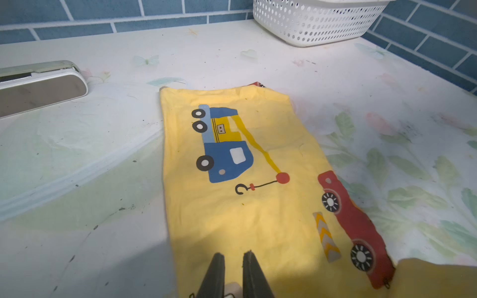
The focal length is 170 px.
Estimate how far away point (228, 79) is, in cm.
27.1
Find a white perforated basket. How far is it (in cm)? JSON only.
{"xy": [307, 23], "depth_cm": 33.2}
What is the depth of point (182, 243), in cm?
13.1
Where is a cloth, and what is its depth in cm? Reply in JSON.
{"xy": [256, 191], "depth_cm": 15.9}
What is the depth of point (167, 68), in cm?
27.0
